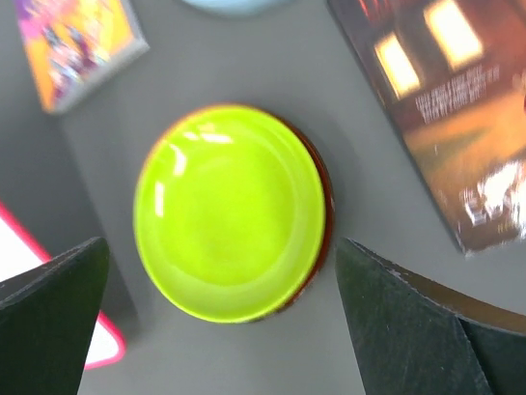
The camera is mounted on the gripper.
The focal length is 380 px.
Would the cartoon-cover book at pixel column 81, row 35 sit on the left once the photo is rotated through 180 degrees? no
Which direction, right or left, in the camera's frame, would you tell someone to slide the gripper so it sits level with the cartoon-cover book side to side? left
